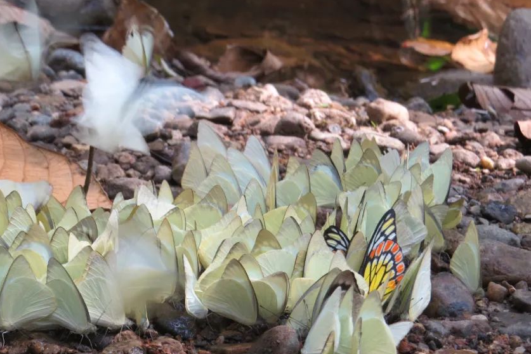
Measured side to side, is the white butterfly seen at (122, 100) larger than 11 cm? no
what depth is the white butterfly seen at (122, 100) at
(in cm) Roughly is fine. 69 cm, roughly.
